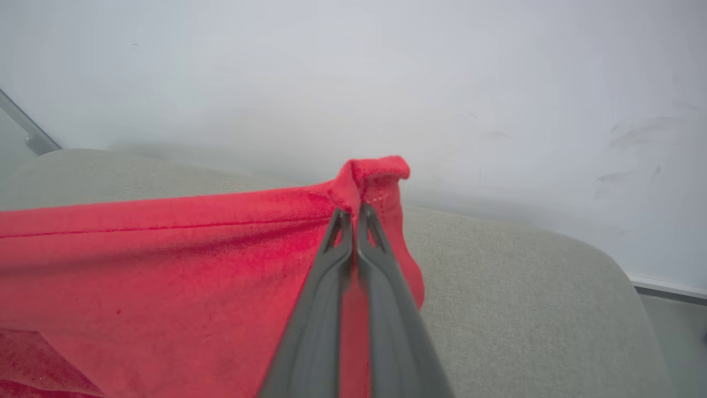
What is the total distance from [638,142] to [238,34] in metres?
0.641

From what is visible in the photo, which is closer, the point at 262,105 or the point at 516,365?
the point at 516,365

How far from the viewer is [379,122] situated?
0.479m

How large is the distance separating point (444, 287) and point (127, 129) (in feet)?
2.652

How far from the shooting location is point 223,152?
637 millimetres

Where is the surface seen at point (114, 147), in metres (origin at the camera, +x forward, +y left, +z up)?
(0.733, 0.667, 0.132)

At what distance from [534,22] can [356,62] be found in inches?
9.28

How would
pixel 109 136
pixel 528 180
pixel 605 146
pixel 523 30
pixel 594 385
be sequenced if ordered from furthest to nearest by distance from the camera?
pixel 109 136 > pixel 528 180 > pixel 605 146 > pixel 523 30 > pixel 594 385

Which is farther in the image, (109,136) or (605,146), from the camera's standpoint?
(109,136)

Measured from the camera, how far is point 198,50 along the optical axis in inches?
17.88

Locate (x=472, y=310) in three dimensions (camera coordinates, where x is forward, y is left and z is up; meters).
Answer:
(0.314, -0.142, -0.137)

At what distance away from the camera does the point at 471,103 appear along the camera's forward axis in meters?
0.413

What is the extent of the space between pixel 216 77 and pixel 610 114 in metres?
0.639

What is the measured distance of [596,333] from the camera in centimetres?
29.9

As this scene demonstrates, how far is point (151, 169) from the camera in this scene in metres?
0.501

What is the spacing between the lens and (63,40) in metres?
0.501

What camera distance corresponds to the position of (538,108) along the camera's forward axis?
39.3cm

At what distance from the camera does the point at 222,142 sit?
2.009 ft

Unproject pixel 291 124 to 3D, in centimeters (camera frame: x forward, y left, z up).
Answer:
(52.7, 11.8, 13.8)

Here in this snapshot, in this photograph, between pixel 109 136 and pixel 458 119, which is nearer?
pixel 458 119

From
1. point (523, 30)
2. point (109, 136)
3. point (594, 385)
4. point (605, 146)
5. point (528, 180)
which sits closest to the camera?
point (594, 385)

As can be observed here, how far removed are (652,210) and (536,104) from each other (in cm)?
33.9

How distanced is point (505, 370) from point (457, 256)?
0.137 m
